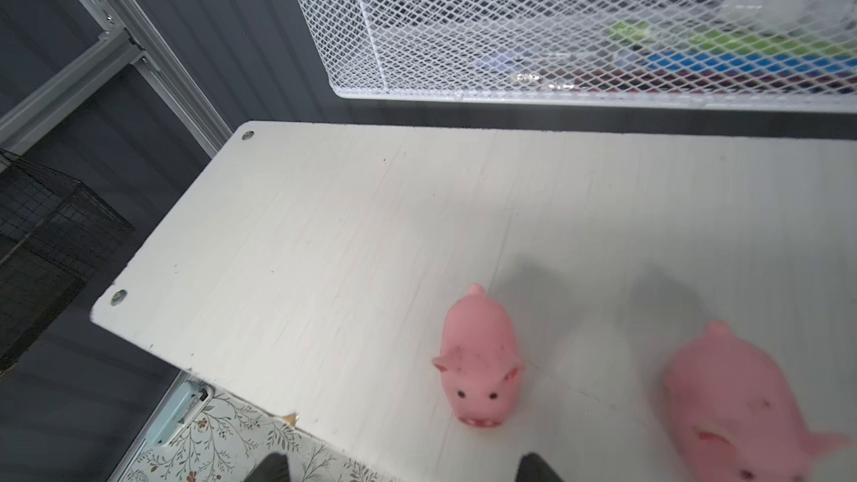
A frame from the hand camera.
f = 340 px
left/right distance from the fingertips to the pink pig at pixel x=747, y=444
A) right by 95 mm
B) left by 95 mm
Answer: A
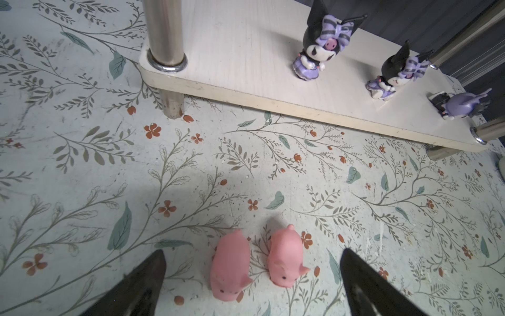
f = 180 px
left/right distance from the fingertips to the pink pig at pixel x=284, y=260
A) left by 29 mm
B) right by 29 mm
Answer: B
